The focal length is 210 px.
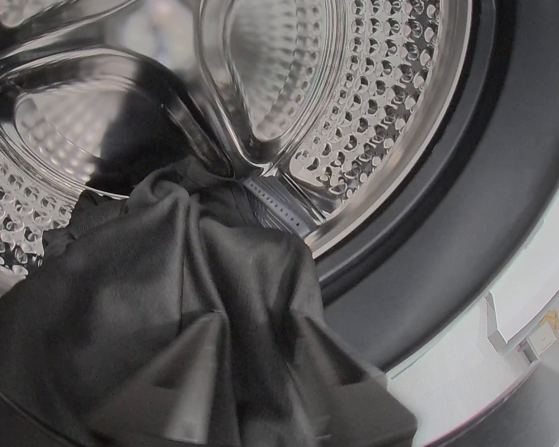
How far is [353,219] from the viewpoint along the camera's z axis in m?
0.129

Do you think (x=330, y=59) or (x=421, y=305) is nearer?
(x=421, y=305)

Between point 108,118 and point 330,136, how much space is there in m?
0.301

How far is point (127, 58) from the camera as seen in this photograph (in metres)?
0.133

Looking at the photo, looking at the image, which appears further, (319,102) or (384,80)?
(319,102)

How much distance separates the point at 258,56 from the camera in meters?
0.218

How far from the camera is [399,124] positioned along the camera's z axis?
0.208m

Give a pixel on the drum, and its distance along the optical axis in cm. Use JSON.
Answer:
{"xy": [268, 36], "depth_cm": 20.5}

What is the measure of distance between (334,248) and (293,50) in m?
0.287

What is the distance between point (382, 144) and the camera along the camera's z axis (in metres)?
0.228

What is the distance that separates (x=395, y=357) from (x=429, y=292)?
3.8 cm

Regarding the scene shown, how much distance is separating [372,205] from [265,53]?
0.802 ft

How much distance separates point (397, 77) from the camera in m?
0.194

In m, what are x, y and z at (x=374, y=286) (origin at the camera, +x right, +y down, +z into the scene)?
(0.055, 0.037, 0.115)

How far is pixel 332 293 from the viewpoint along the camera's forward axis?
0.122 m

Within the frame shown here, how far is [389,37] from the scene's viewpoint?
0.178m

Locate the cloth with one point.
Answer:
[133,283]

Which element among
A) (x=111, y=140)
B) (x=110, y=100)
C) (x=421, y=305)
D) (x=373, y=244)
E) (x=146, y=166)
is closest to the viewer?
(x=421, y=305)

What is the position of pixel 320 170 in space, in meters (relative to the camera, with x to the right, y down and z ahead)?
(0.059, -0.073, 0.287)
